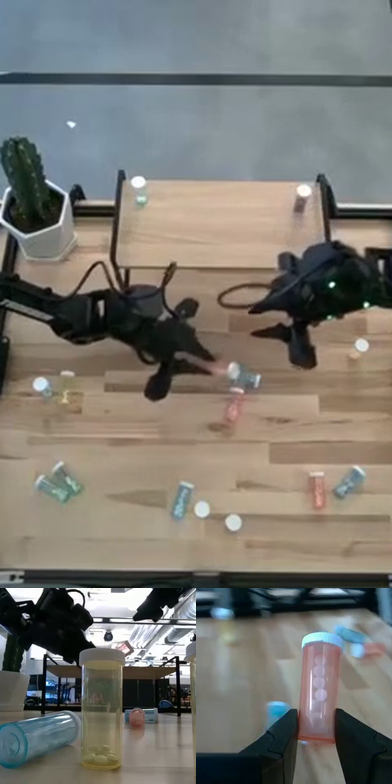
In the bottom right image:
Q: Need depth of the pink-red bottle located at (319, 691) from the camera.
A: It's 0.101 meters away.
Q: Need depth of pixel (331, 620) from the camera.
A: It's 0.461 meters away.
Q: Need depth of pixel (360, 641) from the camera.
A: It's 0.376 meters away.
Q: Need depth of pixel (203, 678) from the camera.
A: It's 0.293 meters away.
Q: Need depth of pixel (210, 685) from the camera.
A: It's 0.282 meters away.
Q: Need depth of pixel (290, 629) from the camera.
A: It's 0.420 meters away.
